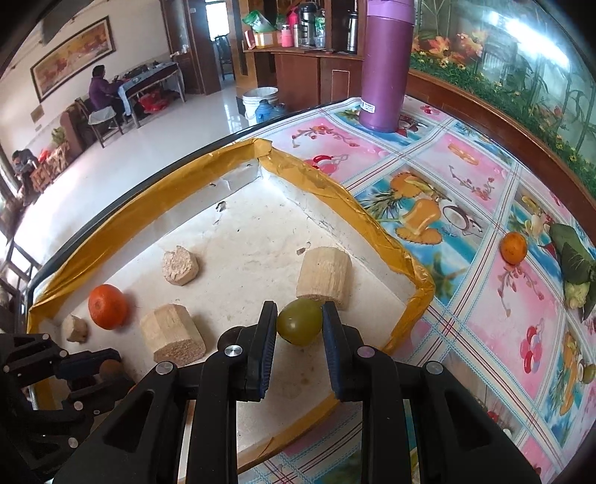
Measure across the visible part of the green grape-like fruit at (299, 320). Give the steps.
Physical span ~ 2.7 cm
Endpoints: (297, 346), (301, 297)
Span in the image = sqrt((301 - 297)**2 + (346 - 297)**2) = 49 px
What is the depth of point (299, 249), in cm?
16.9
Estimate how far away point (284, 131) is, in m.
0.273
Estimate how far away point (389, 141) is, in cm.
26.6
